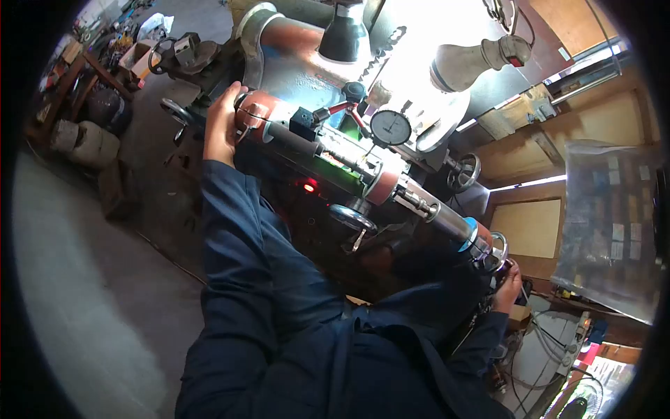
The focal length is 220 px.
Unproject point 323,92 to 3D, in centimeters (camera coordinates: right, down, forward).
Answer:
(-4.2, -27.8, 43.7)

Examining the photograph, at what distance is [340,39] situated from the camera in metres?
0.242

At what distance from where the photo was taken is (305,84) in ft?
1.403

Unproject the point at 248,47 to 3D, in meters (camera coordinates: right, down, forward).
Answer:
(-0.208, -0.373, 0.341)

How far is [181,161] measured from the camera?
0.827m

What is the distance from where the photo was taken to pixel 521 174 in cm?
91.8

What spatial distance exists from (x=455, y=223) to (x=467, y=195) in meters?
1.170

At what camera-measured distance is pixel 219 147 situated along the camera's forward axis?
0.286 meters

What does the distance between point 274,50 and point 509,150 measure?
1135 millimetres

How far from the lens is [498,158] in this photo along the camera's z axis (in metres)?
0.960

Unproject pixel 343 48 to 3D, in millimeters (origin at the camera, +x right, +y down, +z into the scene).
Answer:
(3, -246, 249)

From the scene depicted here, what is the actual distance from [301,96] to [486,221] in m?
1.402

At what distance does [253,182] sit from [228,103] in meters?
0.145

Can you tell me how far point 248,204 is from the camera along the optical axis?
0.330 meters

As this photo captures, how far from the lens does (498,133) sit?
59.4 cm

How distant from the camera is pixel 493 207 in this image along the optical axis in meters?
1.226
